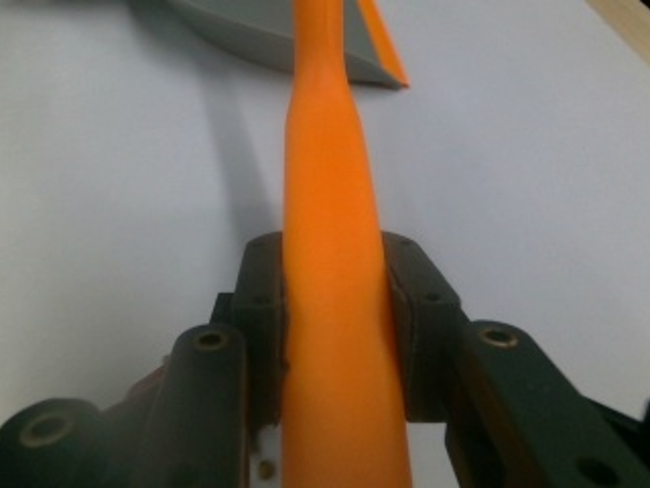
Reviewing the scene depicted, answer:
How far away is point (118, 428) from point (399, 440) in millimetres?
43

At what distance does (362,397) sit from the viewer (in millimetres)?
74

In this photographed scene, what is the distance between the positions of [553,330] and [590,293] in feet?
0.092

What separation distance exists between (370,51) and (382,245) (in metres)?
0.191

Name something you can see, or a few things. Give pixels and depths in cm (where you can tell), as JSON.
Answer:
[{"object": "pan", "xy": [267, 25]}, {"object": "handle", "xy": [332, 204], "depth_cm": 9.3}]

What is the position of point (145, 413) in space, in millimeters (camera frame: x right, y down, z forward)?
(-27, 25, 63)

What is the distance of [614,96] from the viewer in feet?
0.911

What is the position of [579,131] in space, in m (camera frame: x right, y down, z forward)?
(0.140, -0.062, 0.254)

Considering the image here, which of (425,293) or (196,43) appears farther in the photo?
(196,43)

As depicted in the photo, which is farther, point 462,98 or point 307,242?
point 462,98

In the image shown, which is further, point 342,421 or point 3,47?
point 3,47

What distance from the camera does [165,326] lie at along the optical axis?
5.90 inches

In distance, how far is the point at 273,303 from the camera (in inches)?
3.00

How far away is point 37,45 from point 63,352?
181 millimetres

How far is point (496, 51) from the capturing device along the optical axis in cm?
29.0

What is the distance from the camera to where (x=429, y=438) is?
0.134 m

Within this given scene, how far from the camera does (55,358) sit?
0.449ft

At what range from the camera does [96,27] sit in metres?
0.243
